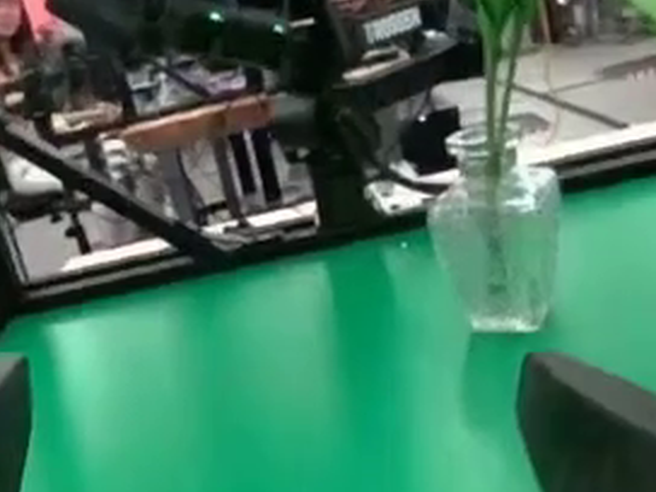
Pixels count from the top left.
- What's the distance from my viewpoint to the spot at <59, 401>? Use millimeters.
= 563
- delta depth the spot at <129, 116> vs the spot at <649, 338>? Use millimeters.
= 1729
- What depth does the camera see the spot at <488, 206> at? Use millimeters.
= 500
